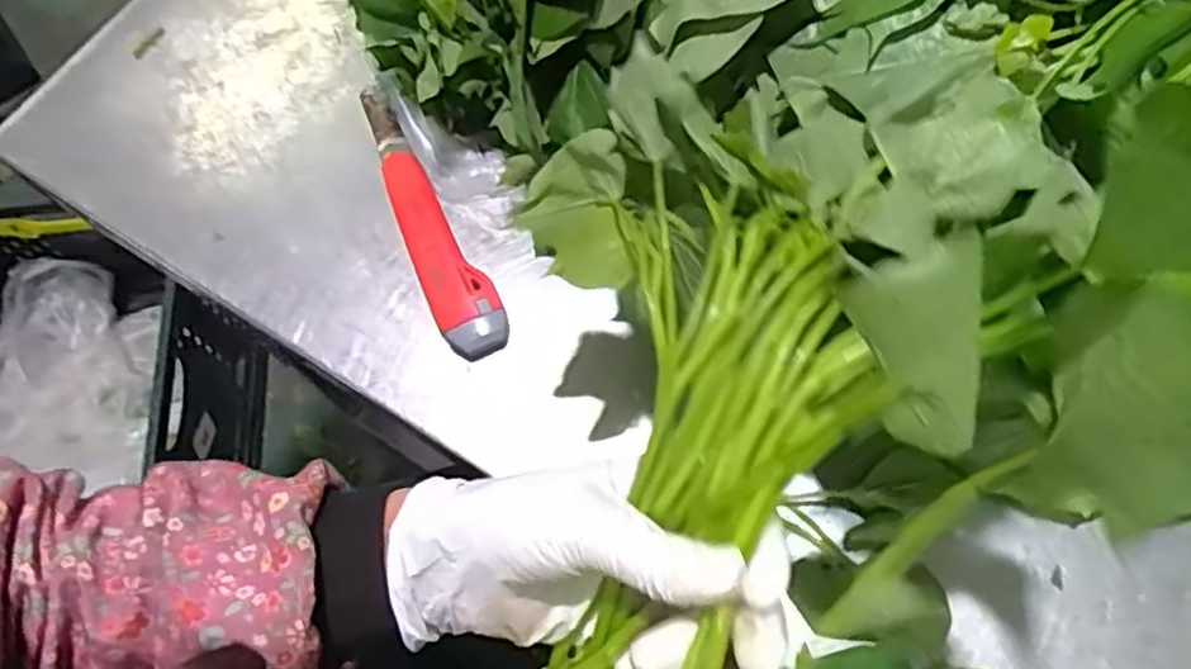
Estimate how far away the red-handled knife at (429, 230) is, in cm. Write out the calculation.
Edges: (361, 94), (492, 354)
Actual size across the line of sight ≈ 17.7 cm
Apparent size = √((492 - 361)² + (354 - 94)²) = 291 px
Focal length ≈ 830 px
Distance = focal length × actual size / apparent size = 830 × 17.7 / 291 = 50.5 cm
